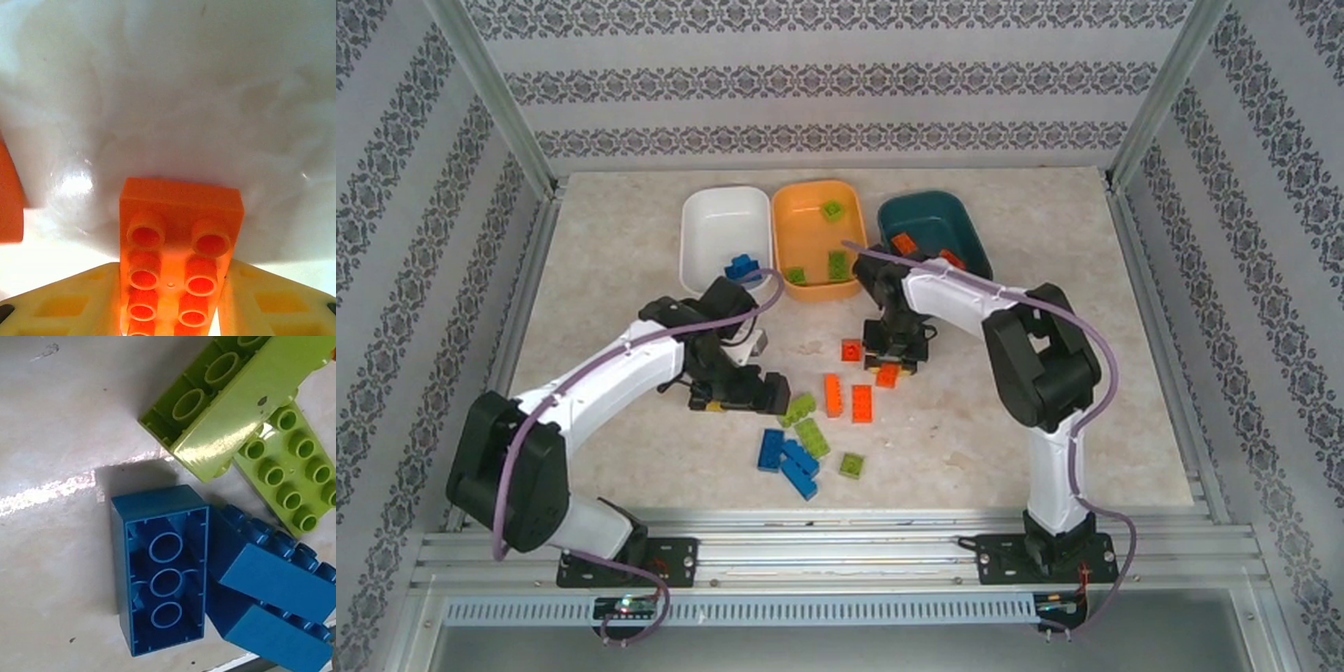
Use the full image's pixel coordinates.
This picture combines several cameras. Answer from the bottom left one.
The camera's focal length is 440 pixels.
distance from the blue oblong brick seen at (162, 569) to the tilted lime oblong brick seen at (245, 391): 7.1 cm
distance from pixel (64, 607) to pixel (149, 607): 3.8 cm
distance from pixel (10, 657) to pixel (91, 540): 6.5 cm
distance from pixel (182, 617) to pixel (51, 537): 6.3 cm
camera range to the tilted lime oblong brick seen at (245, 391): 13.2 cm
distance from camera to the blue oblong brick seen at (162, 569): 16.4 cm
